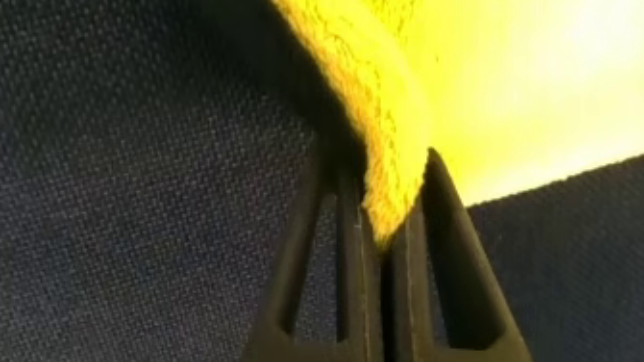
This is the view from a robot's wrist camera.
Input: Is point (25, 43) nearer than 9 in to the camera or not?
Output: Yes
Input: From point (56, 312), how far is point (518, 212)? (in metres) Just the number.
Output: 0.113
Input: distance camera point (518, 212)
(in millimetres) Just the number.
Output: 159
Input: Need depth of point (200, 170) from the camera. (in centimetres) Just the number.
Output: 13.2
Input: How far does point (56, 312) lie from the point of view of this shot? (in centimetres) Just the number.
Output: 13.3
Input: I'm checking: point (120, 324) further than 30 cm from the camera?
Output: No
